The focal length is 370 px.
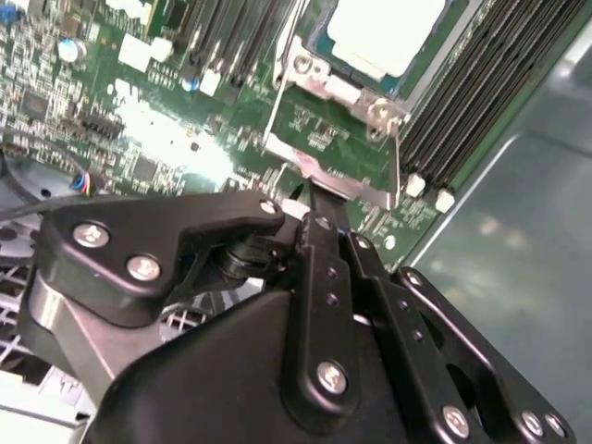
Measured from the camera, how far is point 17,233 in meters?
0.224

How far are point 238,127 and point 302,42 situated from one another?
52mm

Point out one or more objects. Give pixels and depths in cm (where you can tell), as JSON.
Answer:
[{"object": "cpu cover", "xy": [310, 75], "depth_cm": 17.6}, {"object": "thin wire locking lever", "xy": [398, 157]}]

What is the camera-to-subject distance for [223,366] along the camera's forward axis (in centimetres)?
6.2

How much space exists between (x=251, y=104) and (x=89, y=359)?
14.8cm

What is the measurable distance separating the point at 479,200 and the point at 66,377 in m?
0.225

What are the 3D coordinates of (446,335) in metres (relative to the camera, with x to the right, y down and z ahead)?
(0.042, 0.032, 0.101)

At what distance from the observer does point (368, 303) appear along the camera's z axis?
0.324ft

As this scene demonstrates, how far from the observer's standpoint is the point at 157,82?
0.582 feet

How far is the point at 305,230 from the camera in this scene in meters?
0.114

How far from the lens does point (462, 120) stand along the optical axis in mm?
193

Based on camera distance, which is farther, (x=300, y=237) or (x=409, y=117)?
(x=409, y=117)

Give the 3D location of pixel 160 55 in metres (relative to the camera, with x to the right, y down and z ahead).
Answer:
(-0.056, -0.069, 0.153)

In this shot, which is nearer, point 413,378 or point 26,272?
point 413,378

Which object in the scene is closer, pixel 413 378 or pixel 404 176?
pixel 413 378

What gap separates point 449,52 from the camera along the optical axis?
0.582 ft

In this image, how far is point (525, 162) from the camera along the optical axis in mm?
180
